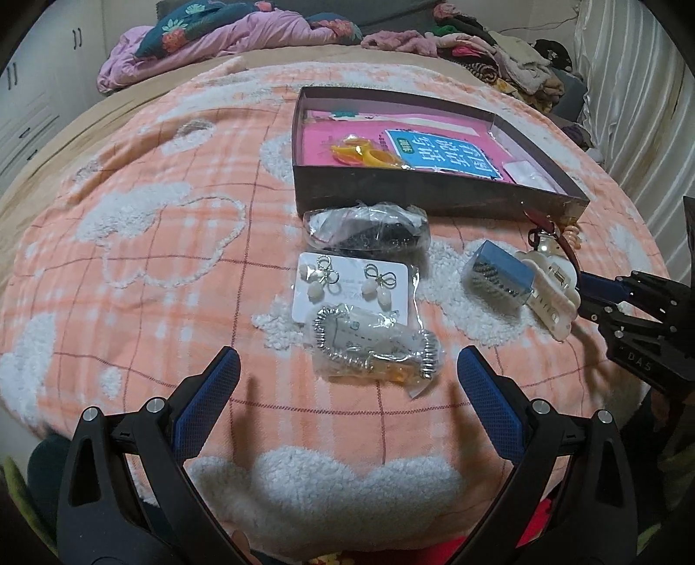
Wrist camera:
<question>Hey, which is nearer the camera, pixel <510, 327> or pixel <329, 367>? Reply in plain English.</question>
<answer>Going with pixel <329, 367>.</answer>
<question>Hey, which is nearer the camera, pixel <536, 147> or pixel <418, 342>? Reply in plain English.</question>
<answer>Going with pixel <418, 342>.</answer>
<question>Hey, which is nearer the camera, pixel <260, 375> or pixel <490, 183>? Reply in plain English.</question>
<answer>Going with pixel <260, 375>.</answer>
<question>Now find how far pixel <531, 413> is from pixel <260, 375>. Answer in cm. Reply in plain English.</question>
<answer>Best guess: 12.1 cm.</answer>
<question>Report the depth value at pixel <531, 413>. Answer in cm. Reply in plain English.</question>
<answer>About 5.9 cm from the camera.</answer>
